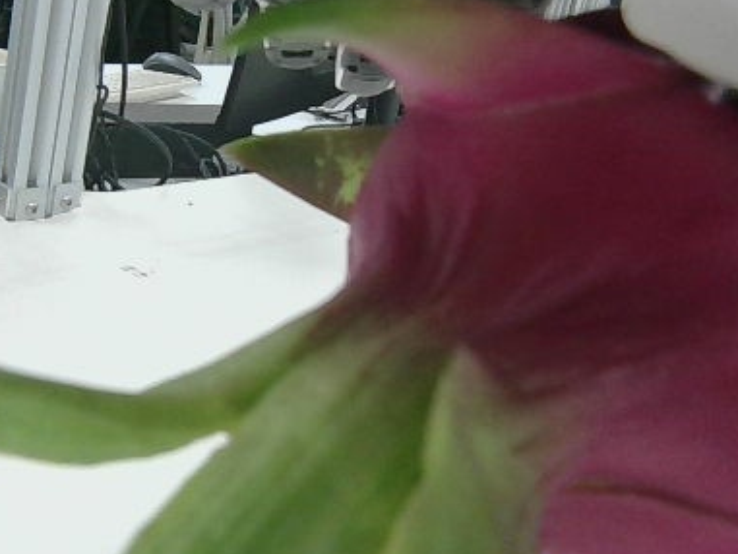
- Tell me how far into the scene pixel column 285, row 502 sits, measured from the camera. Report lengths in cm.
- 9.4 cm
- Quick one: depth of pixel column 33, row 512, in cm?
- 37.9 cm
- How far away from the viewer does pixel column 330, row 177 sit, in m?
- 0.149 m
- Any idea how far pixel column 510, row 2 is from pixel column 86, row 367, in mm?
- 431 mm
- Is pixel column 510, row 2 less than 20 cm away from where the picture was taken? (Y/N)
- Y
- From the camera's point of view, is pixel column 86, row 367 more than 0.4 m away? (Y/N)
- Y
